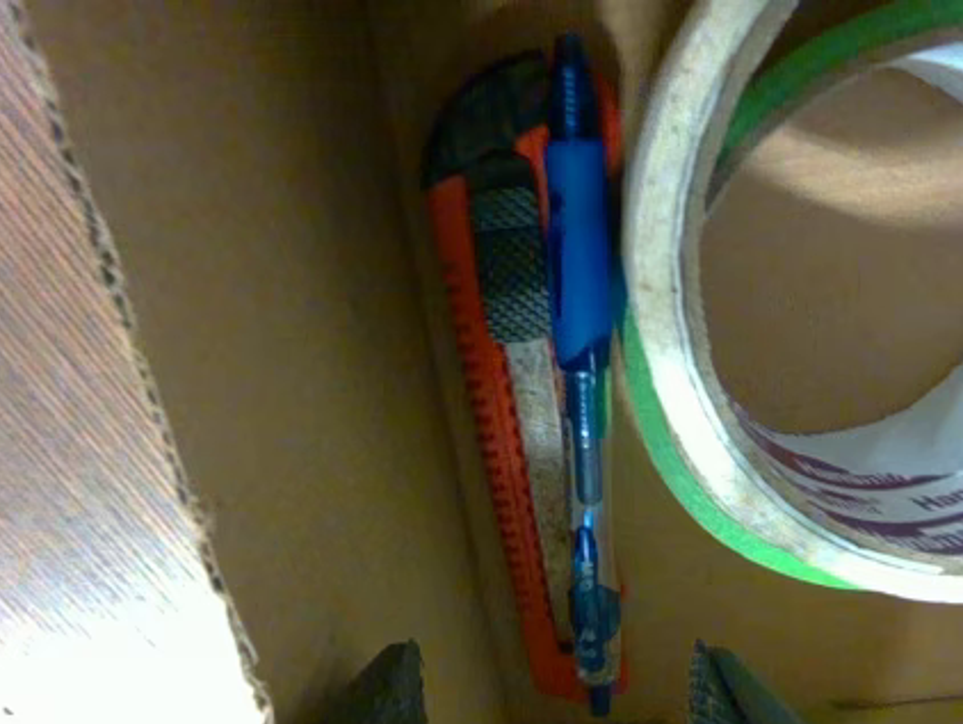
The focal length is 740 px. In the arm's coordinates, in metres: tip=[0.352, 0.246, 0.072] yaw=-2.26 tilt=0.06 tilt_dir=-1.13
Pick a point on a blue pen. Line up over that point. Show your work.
Blue pen: pixel (578, 343)
Spot straight below the gripper: (553, 463)
Error right in the image ≈ 0.005 m
Error up in the image ≈ 0.027 m
Image right, in the arm's axes = (cos(yaw), sin(yaw)) = (cos(-2.26), sin(-2.26)) = (-0.636, -0.772)
Image up, in the arm's axes = (-sin(yaw), cos(yaw)) = (0.772, -0.636)
Move = error right × image right + error up × image up = 0.005 × (-0.636, -0.772) + 0.027 × (0.772, -0.636) = (0.018, -0.021) m
Target = tip + move = (0.352, 0.246) + (0.018, -0.021) = (0.370, 0.225) m
Distance to move = √(0.018² + (-0.021)²) = 0.028 m
Lined up before the move (within 0.02 m)? 0.028 ≥ 0.02, so no
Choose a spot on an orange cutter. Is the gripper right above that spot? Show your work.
Orange cutter: pixel (500, 412)
Spot straight below the gripper: (553, 463)
Error right in the image ≈ -0.011 m
Error up in the image ≈ 0.010 m
Image right, in the arm's axes = (cos(yaw), sin(yaw)) = (cos(-2.26), sin(-2.26)) = (-0.636, -0.772)
Image up, in the arm's axes = (-sin(yaw), cos(yaw)) = (0.772, -0.636)
Move = error right × image right + error up × image up = -0.011 × (-0.636, -0.772) + 0.010 × (0.772, -0.636) = (0.015, 0.002) m
Target = tip + move = (0.352, 0.246) + (0.015, 0.002) = (0.367, 0.248) m
Distance to move = √(0.015² + 0.002²) = 0.015 m
Lined up (within 0.02 m)? 0.015 < 0.02, so yes
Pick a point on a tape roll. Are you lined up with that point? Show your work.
Tape roll: pixel (909, 526)
Spot straight below the gripper: (553, 463)
Error right in the image ≈ 0.050 m
Error up in the image ≈ 0.013 m (measured parallel to the ground, though from here the point appears below the landing spot)
Image right, in the arm's axes = (cos(yaw), sin(yaw)) = (cos(-2.26), sin(-2.26)) = (-0.636, -0.772)
Image up, in the arm's axes = (-sin(yaw), cos(yaw)) = (0.772, -0.636)
Move = error right × image right + error up × image up = 0.050 × (-0.636, -0.772) + 0.013 × (0.772, -0.636) = (-0.022, -0.047) m
Target = tip + move = (0.352, 0.246) + (-0.022, -0.047) = (0.330, 0.199) m
Distance to move = √((-0.022)² + (-0.047)²) = 0.052 m
Lined up (within 0.02 m)? 0.052 ≥ 0.02, so no
